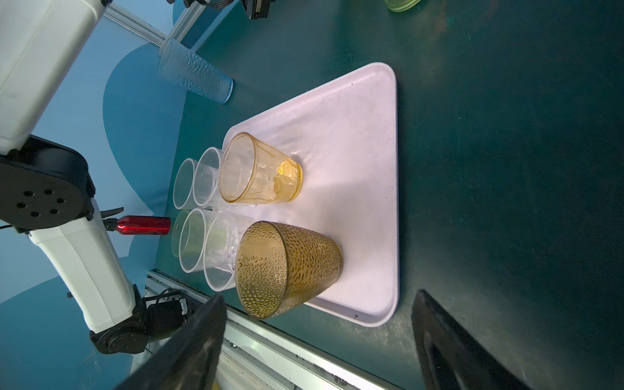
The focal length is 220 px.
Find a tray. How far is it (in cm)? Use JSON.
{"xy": [334, 126], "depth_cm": 29.8}
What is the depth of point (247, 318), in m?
0.35
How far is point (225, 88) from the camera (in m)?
0.53
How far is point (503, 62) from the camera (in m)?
0.19
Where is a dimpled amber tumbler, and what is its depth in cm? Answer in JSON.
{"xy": [289, 260], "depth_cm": 17.6}
